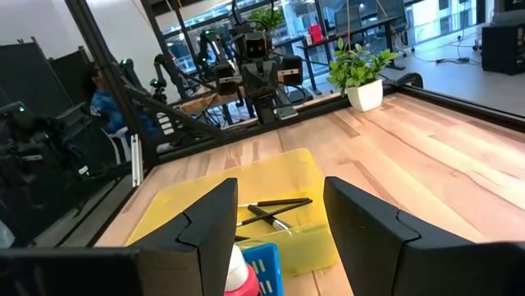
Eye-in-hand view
1. What's the left-right and up-down distance between where the gripper is pointing and the white cap?
a) left 0.027 meters and down 0.097 meters
b) right 0.027 meters and up 0.097 meters
c) right 0.027 meters and down 0.097 meters
d) left 0.027 meters and up 0.097 meters
a
2. What planar move lines the claw up with the blue basket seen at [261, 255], no forward motion?
a) left 0.011 meters and up 0.134 meters
b) left 0.011 meters and down 0.134 meters
b
3. How far forward until the jaws are level with the white cap?
a) 0.055 meters
b) 0.116 meters
a
